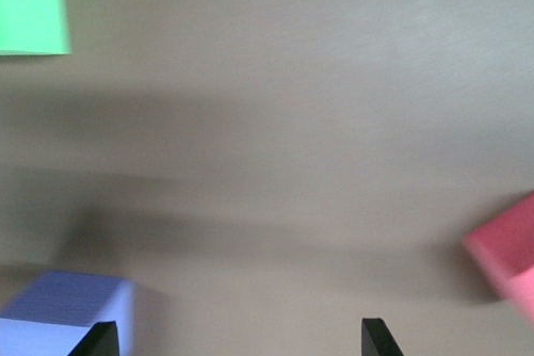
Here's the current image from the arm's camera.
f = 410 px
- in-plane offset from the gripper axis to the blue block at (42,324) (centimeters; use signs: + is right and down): (-11.3, 2.8)
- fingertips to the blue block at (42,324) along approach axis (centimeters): 5.9
